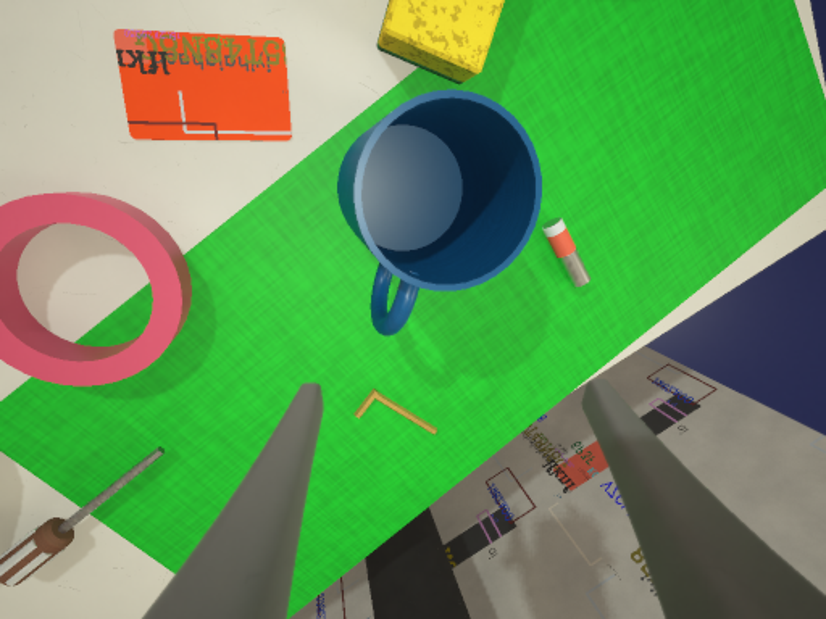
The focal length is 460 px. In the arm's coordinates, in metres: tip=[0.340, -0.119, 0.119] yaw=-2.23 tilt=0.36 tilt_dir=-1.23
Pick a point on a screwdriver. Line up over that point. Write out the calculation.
Screwdriver: at (58, 532)
Spot straight below the gripper: (357, 252)
Gap right in the image ≈ -0.194 m
Gap up in the image ≈ -0.166 m
Image right, in the arm's axes = (cos(yaw), sin(yaw)) = (cos(-2.23), sin(-2.23)) = (-0.612, -0.790)
Image up, in the arm's axes = (-sin(yaw), cos(yaw)) = (0.790, -0.612)
Move = gap right * image right + gap up * image up = -0.194 * (-0.612, -0.790) + (-0.166) * (0.790, -0.612) = (-0.012, 0.255) m
Goal = tip + move = (0.340, -0.119) + (-0.012, 0.255) = (0.328, 0.136) m
Length of the move = sqrt((-0.012)^2 + 0.255^2) = 0.255 m
Lined up before moving (within 0.02 m)? 0.255 >= 0.02, so no
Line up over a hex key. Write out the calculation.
Hex key: at (396, 408)
Spot straight below the gripper: (357, 252)
Gap right in the image ≈ 0.023 m
Gap up in the image ≈ -0.111 m
Image right, in the arm's axes = (cos(yaw), sin(yaw)) = (cos(-2.23), sin(-2.23)) = (-0.612, -0.790)
Image up, in the arm's axes = (-sin(yaw), cos(yaw)) = (0.790, -0.612)
Move = gap right * image right + gap up * image up = 0.023 * (-0.612, -0.790) + (-0.111) * (0.790, -0.612) = (-0.102, 0.050) m
Goal = tip + move = (0.340, -0.119) + (-0.102, 0.050) = (0.238, -0.069) m
Length of the move = sqrt((-0.102)^2 + 0.050^2) = 0.114 m
Lined up before moving (within 0.02 m)? 0.114 >= 0.02, so no
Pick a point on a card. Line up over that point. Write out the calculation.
Card: at (204, 86)
Spot straight below the gripper: (357, 252)
Gap right in the image ≈ -0.081 m
Gap up in the image ≈ 0.096 m
Image right, in the arm's axes = (cos(yaw), sin(yaw)) = (cos(-2.23), sin(-2.23)) = (-0.612, -0.790)
Image up, in the arm's axes = (-sin(yaw), cos(yaw)) = (0.790, -0.612)
Move = gap right * image right + gap up * image up = -0.081 * (-0.612, -0.790) + 0.096 * (0.790, -0.612) = (0.125, 0.005) m
Goal = tip + move = (0.340, -0.119) + (0.125, 0.005) = (0.465, -0.114) m
Length of the move = sqrt(0.125^2 + 0.005^2) = 0.125 m
Lined up before moving (within 0.02 m)? 0.125 >= 0.02, so no
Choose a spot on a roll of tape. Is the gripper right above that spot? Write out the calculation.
Roll of tape: at (66, 355)
Spot straight below the gripper: (357, 252)
Gap right in the image ≈ -0.166 m
Gap up in the image ≈ -0.048 m
Image right, in the arm's axes = (cos(yaw), sin(yaw)) = (cos(-2.23), sin(-2.23)) = (-0.612, -0.790)
Image up, in the arm's axes = (-sin(yaw), cos(yaw)) = (0.790, -0.612)
Move = gap right * image right + gap up * image up = -0.166 * (-0.612, -0.790) + (-0.048) * (0.790, -0.612) = (0.064, 0.161) m
Goal = tip + move = (0.340, -0.119) + (0.064, 0.161) = (0.404, 0.042) m
Length of the move = sqrt(0.064^2 + 0.161^2) = 0.173 m
Lined up (within 0.02 m)? 0.173 >= 0.02, so no
